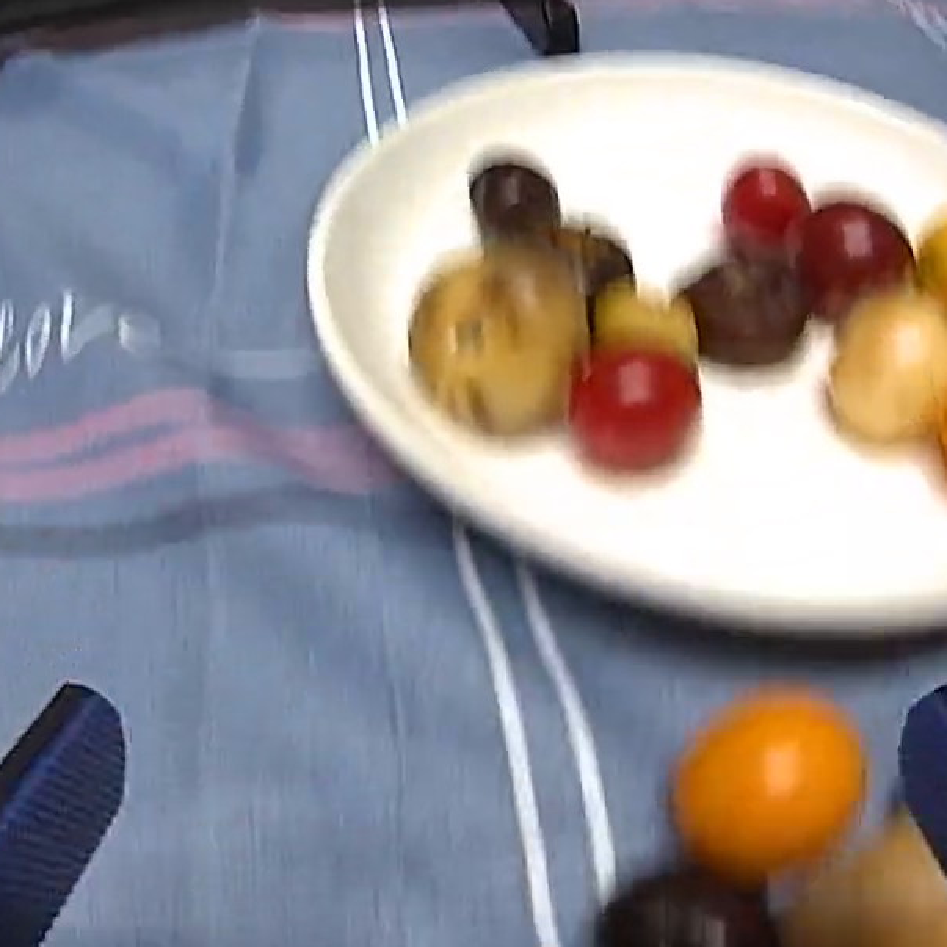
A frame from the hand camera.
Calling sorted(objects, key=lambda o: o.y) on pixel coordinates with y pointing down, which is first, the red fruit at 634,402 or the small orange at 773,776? the red fruit
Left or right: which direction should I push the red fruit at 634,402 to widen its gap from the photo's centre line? right
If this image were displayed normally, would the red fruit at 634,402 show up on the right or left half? right
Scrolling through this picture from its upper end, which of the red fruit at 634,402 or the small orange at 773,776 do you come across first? the red fruit
